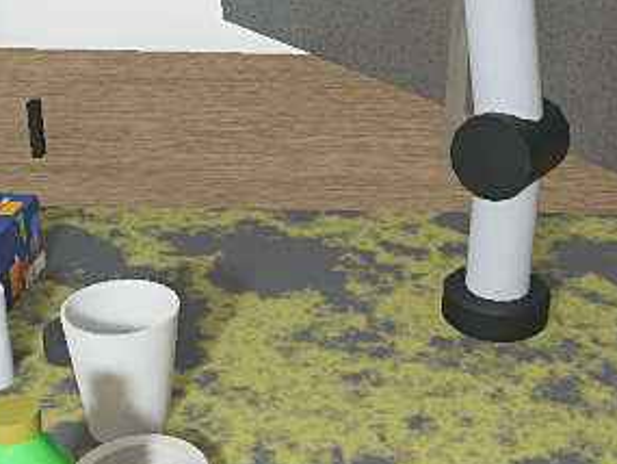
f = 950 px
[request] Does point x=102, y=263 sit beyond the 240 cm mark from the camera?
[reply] no
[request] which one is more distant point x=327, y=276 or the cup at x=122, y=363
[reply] point x=327, y=276
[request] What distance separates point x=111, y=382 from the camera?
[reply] 71.1 cm
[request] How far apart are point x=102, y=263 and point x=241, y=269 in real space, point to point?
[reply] 14.7 cm
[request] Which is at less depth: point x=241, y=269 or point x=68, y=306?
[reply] point x=68, y=306
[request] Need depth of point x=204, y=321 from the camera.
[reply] 91.4 cm
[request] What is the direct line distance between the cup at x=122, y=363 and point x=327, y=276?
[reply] 34.0 cm
